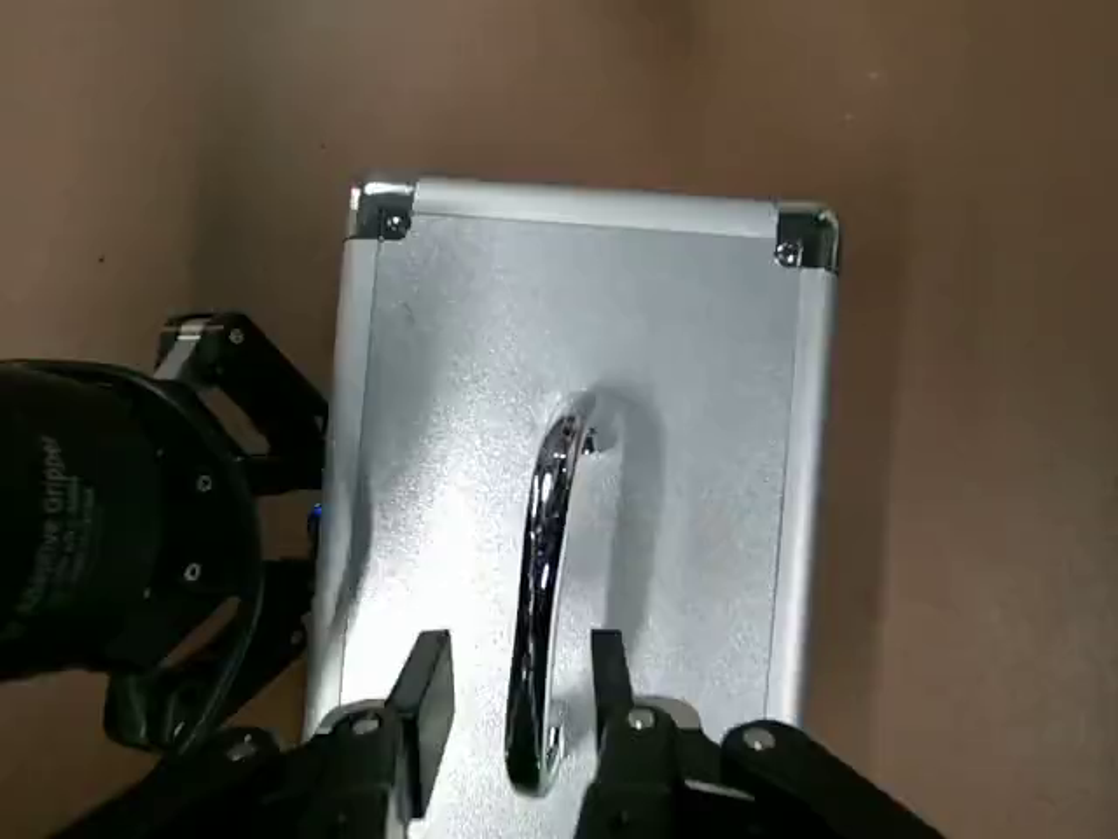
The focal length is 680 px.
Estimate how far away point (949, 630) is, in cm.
35.7
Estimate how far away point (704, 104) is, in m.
0.37
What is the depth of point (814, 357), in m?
0.21
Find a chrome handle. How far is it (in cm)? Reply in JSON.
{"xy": [551, 526], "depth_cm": 16.6}
